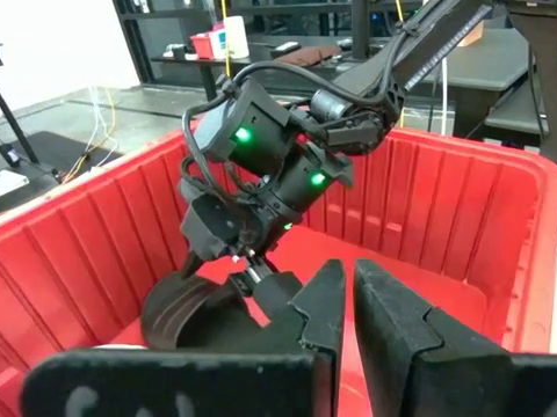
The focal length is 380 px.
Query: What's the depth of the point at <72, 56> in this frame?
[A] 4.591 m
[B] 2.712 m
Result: [A] 4.591 m
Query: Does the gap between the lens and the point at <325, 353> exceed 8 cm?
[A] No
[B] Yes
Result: [A] No
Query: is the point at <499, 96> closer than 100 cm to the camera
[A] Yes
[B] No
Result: [A] Yes
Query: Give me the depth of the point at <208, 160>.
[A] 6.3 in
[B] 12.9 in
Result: [B] 12.9 in
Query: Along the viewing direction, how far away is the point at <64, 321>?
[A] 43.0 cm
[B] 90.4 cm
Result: [A] 43.0 cm
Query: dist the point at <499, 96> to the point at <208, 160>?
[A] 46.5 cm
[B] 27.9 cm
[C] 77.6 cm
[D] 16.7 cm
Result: [C] 77.6 cm
